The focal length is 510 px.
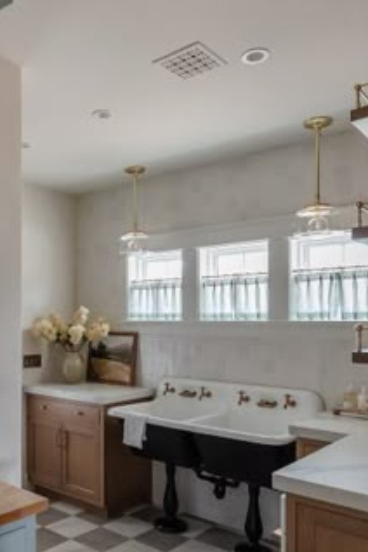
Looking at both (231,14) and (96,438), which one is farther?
(96,438)

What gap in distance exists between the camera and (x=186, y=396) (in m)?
3.68

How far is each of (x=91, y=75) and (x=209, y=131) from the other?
37.4 inches

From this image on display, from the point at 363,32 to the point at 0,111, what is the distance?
4.84ft

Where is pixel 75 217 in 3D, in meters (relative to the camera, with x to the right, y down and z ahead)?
(-0.99, -0.51, 4.53)

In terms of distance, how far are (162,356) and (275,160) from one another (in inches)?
63.3

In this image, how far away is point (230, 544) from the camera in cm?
322

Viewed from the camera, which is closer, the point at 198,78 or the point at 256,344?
the point at 198,78

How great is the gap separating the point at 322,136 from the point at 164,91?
1.20 m

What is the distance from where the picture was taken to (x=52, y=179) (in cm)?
399

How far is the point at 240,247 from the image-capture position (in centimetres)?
368

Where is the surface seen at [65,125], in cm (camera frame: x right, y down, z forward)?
(-69, -85, 292)

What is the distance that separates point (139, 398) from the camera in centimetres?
381

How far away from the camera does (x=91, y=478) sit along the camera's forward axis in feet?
11.5

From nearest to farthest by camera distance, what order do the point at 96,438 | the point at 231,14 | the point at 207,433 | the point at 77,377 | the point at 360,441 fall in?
the point at 231,14, the point at 360,441, the point at 207,433, the point at 96,438, the point at 77,377

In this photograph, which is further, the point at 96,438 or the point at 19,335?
the point at 96,438

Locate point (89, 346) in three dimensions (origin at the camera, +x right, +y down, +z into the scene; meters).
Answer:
(-0.82, 0.61, 4.29)

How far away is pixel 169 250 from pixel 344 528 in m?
2.52

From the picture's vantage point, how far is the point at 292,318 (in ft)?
11.2

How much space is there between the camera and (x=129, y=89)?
2513 millimetres

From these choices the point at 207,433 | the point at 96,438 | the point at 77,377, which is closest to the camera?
the point at 207,433

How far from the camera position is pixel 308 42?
2224 millimetres

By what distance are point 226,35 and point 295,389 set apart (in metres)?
2.10
